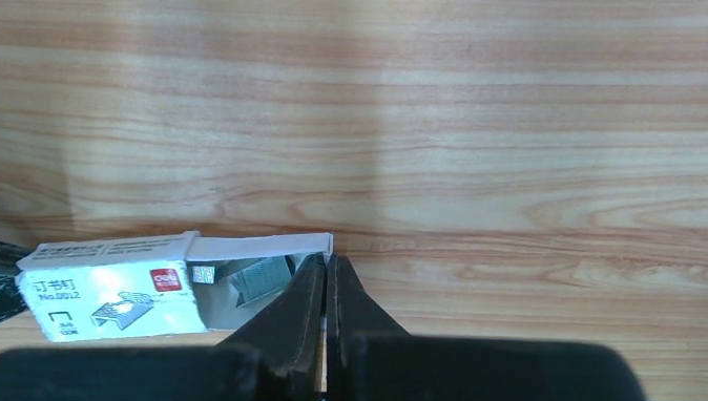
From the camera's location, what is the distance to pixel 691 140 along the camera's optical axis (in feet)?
0.471

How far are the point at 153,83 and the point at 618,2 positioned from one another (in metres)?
0.135

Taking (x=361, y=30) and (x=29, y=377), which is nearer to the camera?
(x=29, y=377)

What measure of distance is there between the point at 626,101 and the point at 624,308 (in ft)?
0.237

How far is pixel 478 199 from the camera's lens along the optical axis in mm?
148

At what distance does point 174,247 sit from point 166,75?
5.3 centimetres

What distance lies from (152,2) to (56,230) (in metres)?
0.083

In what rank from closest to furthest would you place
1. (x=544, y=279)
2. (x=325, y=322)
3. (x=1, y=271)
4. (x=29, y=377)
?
(x=29, y=377) → (x=325, y=322) → (x=1, y=271) → (x=544, y=279)

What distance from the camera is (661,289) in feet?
0.524

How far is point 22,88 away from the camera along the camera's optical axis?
133 mm

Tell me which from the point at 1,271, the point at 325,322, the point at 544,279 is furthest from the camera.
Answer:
the point at 544,279

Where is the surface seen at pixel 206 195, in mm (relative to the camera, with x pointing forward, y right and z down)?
(145, -49, -1)

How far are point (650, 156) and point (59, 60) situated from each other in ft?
0.601

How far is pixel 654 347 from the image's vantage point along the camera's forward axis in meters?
0.167

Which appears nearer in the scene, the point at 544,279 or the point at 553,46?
the point at 553,46

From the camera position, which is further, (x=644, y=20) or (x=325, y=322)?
(x=644, y=20)

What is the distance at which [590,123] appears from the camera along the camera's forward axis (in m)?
0.141

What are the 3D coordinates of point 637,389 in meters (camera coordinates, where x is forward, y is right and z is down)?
(0.033, 0.020, 0.014)

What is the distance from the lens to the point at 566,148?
14.3 cm

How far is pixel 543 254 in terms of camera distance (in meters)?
0.155

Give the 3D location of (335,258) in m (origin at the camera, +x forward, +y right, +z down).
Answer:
(0.140, -0.006, 0.018)

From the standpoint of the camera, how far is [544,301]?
0.160 meters

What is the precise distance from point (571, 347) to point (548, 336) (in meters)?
0.146
